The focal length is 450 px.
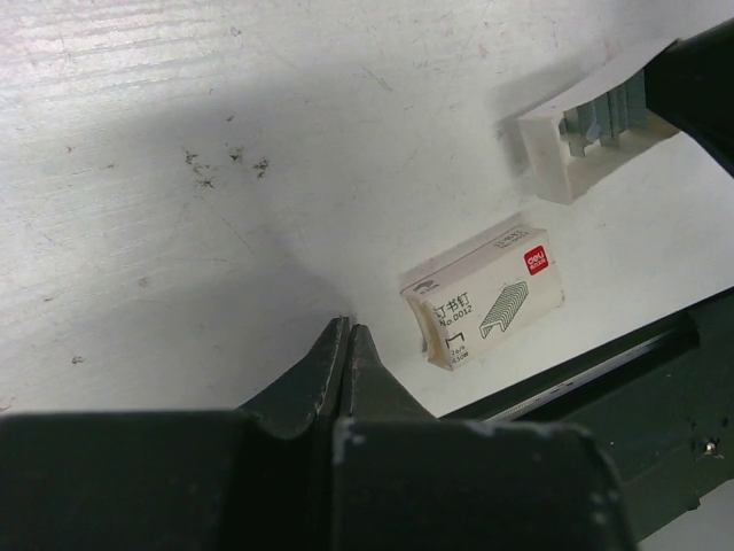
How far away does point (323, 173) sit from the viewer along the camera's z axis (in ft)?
0.45

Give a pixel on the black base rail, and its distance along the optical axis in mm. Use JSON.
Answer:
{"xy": [642, 379], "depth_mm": 236}

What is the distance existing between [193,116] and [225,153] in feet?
0.04

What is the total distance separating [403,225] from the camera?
15.1 centimetres

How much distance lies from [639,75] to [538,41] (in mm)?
33

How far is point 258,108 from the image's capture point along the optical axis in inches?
4.84

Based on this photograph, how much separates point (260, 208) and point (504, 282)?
8.4cm

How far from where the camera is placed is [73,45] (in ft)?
0.34

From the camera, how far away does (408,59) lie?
134 millimetres

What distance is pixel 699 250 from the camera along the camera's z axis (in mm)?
216

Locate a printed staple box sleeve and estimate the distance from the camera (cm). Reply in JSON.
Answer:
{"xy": [481, 296], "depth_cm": 15.2}

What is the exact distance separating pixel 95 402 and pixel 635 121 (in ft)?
0.63

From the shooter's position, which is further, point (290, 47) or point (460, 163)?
point (460, 163)

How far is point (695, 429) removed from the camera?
268mm

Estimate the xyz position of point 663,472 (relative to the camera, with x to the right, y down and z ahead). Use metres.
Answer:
(0.180, 0.115, 0.268)

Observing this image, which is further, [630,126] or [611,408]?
[611,408]

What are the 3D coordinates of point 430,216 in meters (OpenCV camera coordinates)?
(0.022, -0.022, 0.154)

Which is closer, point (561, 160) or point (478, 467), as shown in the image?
point (478, 467)

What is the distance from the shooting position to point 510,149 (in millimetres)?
158
